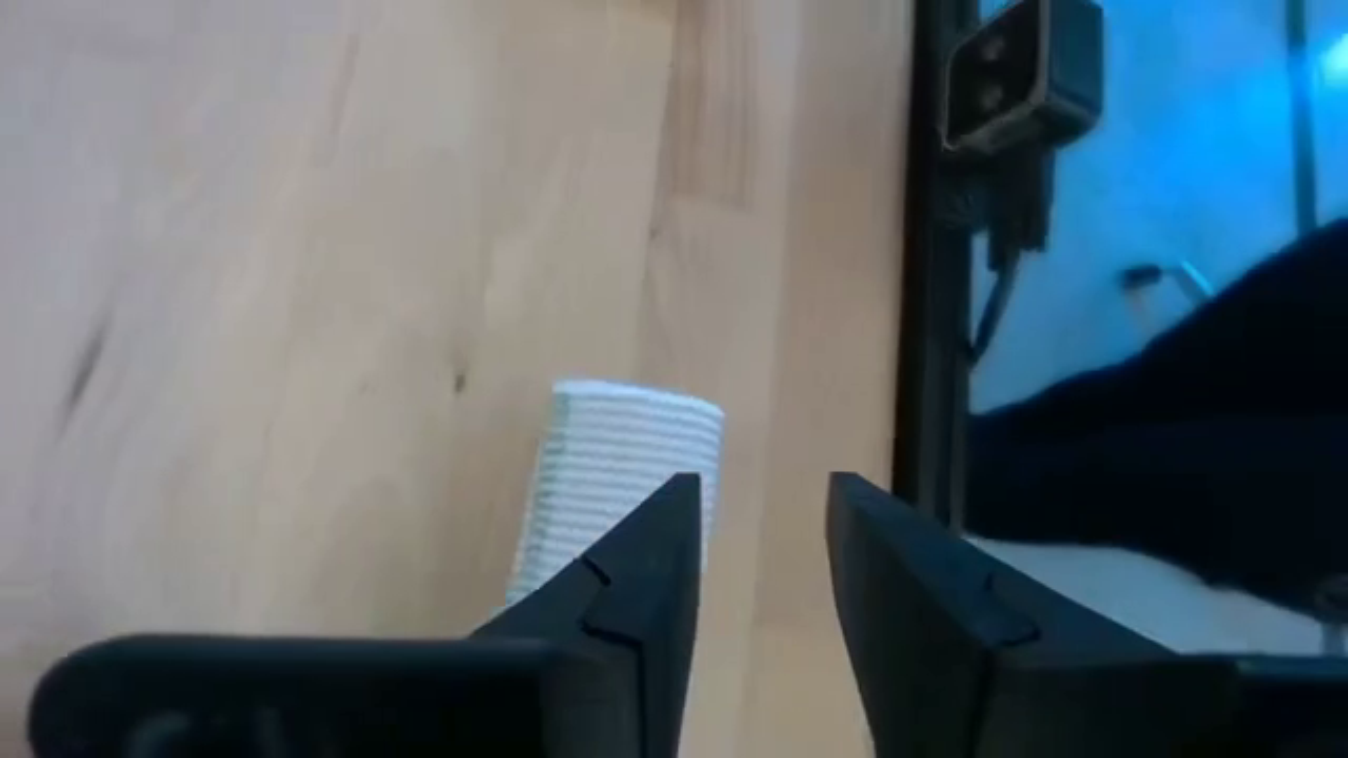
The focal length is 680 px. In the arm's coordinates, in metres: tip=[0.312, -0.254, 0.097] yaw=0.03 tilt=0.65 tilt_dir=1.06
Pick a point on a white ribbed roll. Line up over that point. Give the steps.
White ribbed roll: pixel (611, 474)
Where the gripper would land: (597, 513)
Gap right in the image ≈ -0.007 m (as if seen from straight overhead; perspective puts the point's pixel right of the landing spot)
Gap up in the image ≈ 0.009 m
Image right, in the arm's axes = (cos(yaw), sin(yaw)) = (cos(0.03), sin(0.03)) = (1.000, 0.030)
Image up, in the arm's axes = (-sin(yaw), cos(yaw)) = (-0.030, 1.000)
Move = gap right * image right + gap up * image up = -0.007 * (1.000, 0.030) + 0.009 * (-0.030, 1.000) = (-0.007, 0.009) m
New position = tip + move = (0.312, -0.254) + (-0.007, 0.009) = (0.305, -0.245) m
Distance to move = sqrt((-0.007)^2 + 0.009^2) = 0.011 m
Lined up already (within 0.02 m)? 0.011 < 0.02, so yes
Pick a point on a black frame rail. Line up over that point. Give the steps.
Black frame rail: pixel (940, 316)
Where the gripper would land: (597, 513)
Gap right in the image ≈ 0.120 m
Gap up in the image ≈ 0.068 m
Image right, in the arm's axes = (cos(yaw), sin(yaw)) = (cos(0.03), sin(0.03)) = (1.000, 0.030)
Image up, in the arm's axes = (-sin(yaw), cos(yaw)) = (-0.030, 1.000)
Move = gap right * image right + gap up * image up = 0.120 * (1.000, 0.030) + 0.068 * (-0.030, 1.000) = (0.118, 0.072) m
New position = tip + move = (0.312, -0.254) + (0.118, 0.072) = (0.430, -0.182) m
Distance to move = sqrt(0.118^2 + 0.072^2) = 0.138 m
Lined up already (within 0.02 m)? 0.138 >= 0.02, so no
